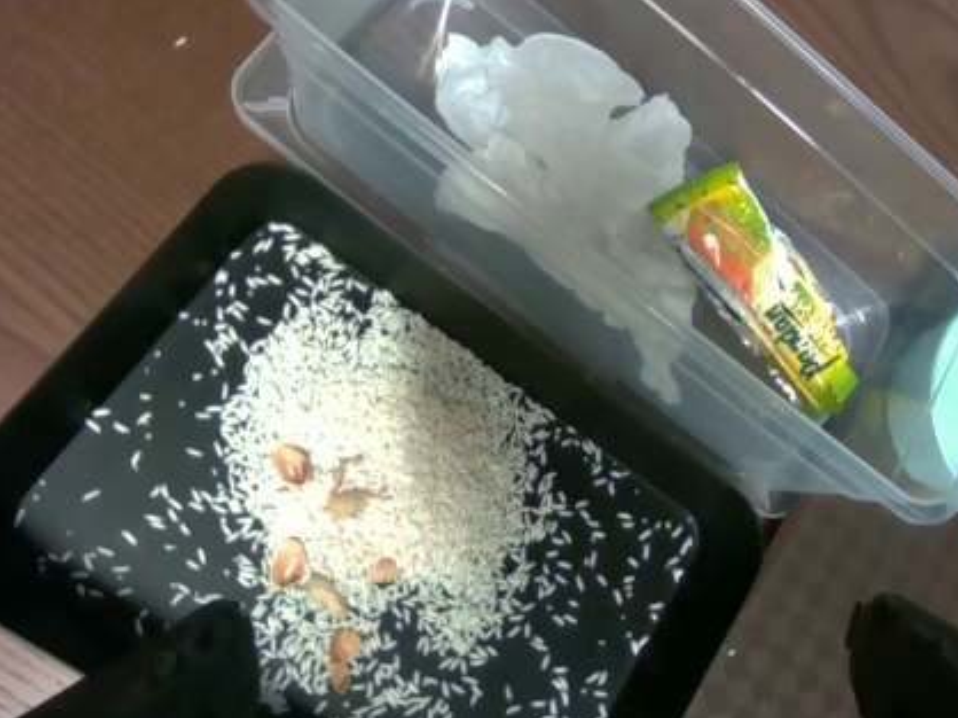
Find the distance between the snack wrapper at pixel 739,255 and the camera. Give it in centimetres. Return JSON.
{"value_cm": 35.8}

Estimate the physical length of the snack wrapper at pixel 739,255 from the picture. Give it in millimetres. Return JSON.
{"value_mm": 133}

